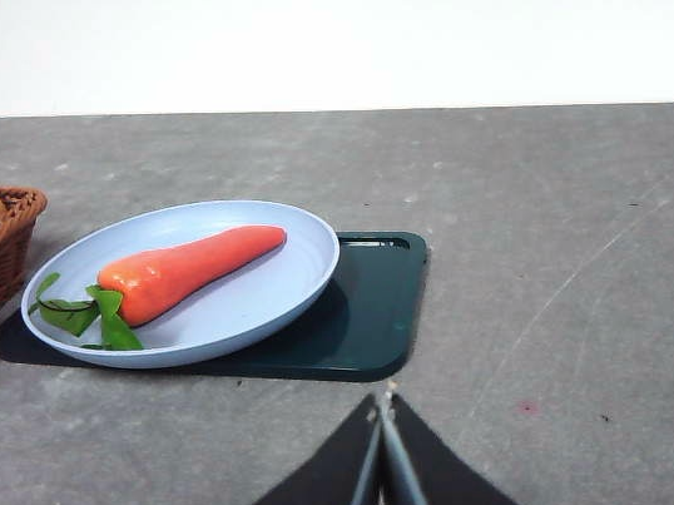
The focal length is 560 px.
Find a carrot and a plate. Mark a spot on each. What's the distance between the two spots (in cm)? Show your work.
Carrot: at (155, 278), depth ≈ 34.9 cm
Plate: at (234, 312), depth ≈ 37.3 cm
Gap in the image plane ≈ 4.7 cm
Depth gap = 37.3 - 34.9 = 2.4 cm
Total distance = √(gap in the image plane² + depth gap²) = √(4.7² + 2.4²) = 5.3 cm
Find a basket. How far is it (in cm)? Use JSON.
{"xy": [0, 247], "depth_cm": 38.0}
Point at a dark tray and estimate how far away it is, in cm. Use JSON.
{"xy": [353, 335], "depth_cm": 35.2}
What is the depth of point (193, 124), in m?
0.76
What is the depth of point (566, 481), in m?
0.26
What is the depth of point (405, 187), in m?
0.55
